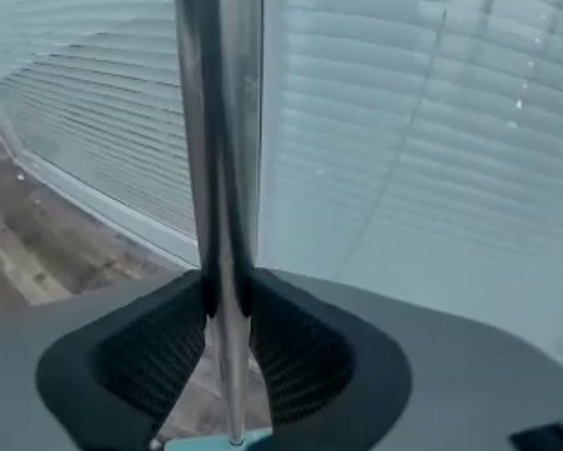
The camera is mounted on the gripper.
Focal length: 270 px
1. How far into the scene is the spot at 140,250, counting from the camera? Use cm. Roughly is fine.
76 centimetres
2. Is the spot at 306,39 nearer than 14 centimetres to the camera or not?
No
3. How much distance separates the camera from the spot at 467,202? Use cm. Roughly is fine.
31 centimetres
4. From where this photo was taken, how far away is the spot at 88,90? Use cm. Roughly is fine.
38 centimetres
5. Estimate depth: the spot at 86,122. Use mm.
464 millimetres
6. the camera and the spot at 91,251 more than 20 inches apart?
Yes
